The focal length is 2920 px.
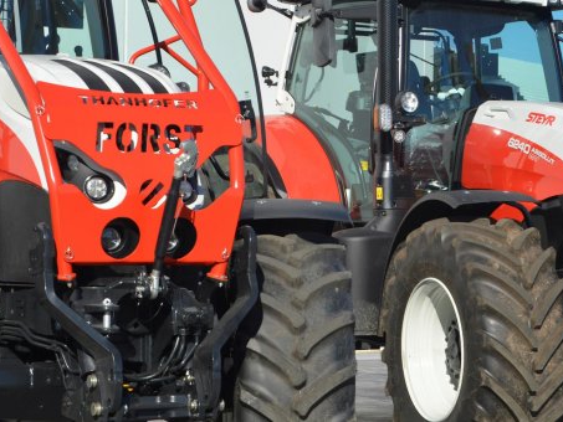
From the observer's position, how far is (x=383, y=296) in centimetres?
1660

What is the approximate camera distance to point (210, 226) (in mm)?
11589

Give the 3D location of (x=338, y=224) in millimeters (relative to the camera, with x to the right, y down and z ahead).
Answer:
(352, 80, 17979)

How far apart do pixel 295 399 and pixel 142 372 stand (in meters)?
0.73

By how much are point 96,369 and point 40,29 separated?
3314 mm

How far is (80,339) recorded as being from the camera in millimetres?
10790

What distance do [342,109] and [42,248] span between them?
7613 millimetres

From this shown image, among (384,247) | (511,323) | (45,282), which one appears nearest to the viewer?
(45,282)

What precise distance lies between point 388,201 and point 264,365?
566 centimetres

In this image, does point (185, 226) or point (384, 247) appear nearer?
point (185, 226)

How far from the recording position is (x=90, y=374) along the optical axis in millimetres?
10910

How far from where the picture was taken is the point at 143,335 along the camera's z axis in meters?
11.4

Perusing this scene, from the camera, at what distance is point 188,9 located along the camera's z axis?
12.7 meters

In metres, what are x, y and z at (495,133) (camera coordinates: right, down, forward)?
(1.25, -0.45, 17.03)

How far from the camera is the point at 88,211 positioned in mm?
10985

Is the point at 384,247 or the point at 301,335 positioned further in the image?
the point at 384,247

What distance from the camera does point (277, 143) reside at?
18226mm

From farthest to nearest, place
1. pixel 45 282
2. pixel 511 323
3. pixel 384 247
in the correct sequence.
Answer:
1. pixel 384 247
2. pixel 511 323
3. pixel 45 282

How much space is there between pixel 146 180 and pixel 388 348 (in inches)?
214

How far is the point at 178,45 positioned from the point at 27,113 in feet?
10.0

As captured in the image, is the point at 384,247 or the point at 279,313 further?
the point at 384,247

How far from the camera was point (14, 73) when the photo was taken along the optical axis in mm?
11322

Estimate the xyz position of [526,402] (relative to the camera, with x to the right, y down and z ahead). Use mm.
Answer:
(1182, 927, 14077)
